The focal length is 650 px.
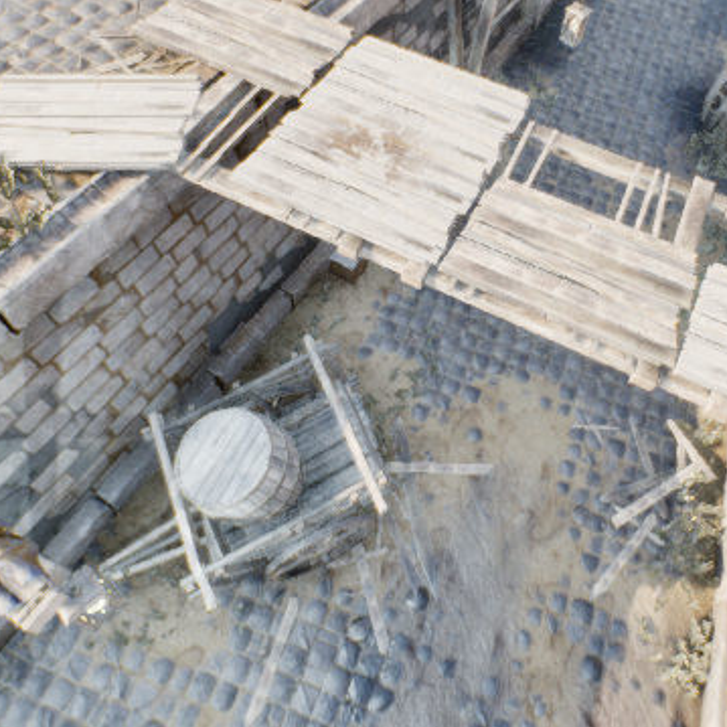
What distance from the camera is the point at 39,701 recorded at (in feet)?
24.7

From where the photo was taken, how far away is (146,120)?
6.30 metres

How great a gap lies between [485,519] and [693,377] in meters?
3.74

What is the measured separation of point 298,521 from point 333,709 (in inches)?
88.5

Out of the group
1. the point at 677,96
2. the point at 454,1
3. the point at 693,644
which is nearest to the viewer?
the point at 693,644

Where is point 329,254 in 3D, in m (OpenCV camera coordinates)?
(-0.45, -1.62, 9.35)

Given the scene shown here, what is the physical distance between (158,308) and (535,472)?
16.0ft

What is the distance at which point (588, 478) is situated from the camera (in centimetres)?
820

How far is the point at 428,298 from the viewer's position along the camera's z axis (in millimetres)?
9405

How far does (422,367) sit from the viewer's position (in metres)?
8.94

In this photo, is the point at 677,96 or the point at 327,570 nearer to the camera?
the point at 327,570

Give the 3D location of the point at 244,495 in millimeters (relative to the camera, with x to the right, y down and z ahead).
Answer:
(-1023, 1127, 6391)

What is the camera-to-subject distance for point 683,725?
708 centimetres

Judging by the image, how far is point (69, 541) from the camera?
25.5 ft

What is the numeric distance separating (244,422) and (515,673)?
3.95m

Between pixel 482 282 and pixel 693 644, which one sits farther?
pixel 693 644

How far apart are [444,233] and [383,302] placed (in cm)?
385

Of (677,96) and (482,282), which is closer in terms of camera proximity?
(482,282)

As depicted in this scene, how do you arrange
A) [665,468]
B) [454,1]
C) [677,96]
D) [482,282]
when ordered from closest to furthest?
[482,282], [665,468], [454,1], [677,96]

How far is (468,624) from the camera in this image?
7592mm

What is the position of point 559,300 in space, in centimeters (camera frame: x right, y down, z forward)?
(165, -53, 521)

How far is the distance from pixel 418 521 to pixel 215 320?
3435 millimetres

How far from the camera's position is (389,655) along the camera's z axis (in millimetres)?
7518
